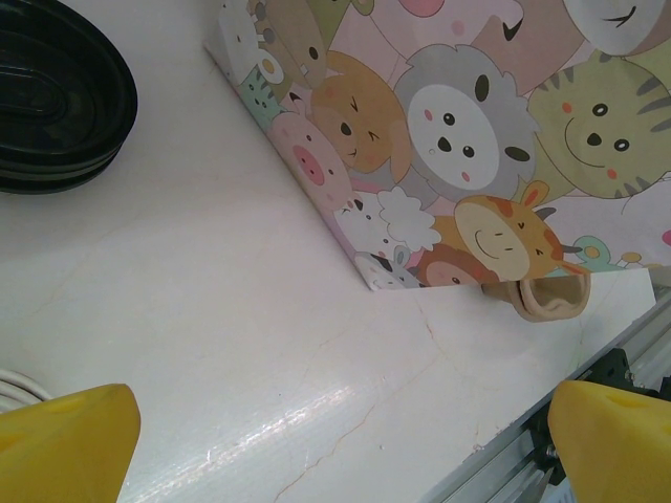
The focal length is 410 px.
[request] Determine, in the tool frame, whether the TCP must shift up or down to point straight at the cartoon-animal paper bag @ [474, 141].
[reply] up
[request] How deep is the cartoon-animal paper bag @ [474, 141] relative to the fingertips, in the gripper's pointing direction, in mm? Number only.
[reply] 107
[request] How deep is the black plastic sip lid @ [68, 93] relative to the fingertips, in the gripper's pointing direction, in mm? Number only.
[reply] 146
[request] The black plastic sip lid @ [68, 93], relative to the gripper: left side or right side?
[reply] left
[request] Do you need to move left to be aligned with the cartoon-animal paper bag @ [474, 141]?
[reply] No.
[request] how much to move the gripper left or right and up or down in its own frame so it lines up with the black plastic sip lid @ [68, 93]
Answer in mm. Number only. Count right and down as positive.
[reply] [-135, -55]
